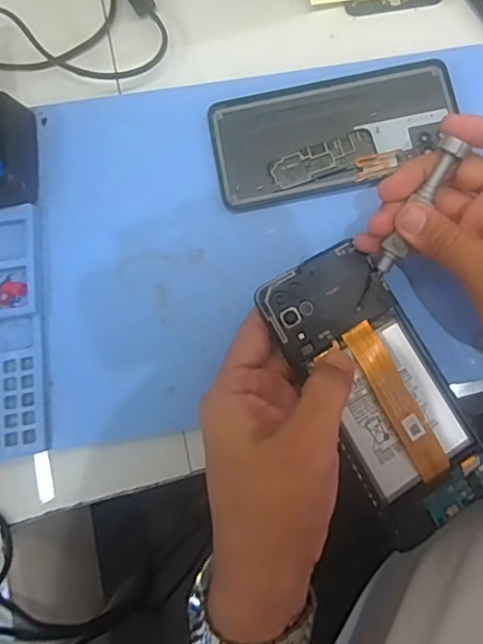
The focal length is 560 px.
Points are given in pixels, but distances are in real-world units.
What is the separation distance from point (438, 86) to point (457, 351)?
0.17 meters

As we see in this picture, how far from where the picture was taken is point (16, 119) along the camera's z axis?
1.176ft

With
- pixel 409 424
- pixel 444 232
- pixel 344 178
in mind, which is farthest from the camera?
pixel 344 178

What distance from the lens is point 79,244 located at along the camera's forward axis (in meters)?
0.38

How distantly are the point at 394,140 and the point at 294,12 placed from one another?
0.404 ft

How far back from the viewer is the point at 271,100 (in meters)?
0.36

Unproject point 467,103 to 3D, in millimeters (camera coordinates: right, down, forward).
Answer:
(148, -142, 334)

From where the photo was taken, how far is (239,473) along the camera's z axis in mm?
289

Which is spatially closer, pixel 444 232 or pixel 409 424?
pixel 444 232

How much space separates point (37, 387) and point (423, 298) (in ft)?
0.79

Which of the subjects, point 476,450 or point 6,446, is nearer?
point 476,450

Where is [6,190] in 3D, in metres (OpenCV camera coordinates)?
(-0.140, -0.083, 0.361)

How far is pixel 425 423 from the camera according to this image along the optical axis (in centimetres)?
31.5

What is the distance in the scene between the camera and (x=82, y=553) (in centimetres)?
47.0

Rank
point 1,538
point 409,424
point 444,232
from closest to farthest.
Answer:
point 444,232 < point 409,424 < point 1,538

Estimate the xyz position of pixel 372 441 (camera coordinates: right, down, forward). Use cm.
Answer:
(7.3, 6.3, 31.8)

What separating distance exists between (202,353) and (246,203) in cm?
9.8

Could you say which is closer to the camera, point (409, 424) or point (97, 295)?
point (409, 424)

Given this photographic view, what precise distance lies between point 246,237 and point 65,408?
147mm

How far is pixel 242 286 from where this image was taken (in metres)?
0.36

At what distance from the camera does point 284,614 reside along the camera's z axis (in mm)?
309

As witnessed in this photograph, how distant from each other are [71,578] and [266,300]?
0.825 feet

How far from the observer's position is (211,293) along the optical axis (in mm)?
365
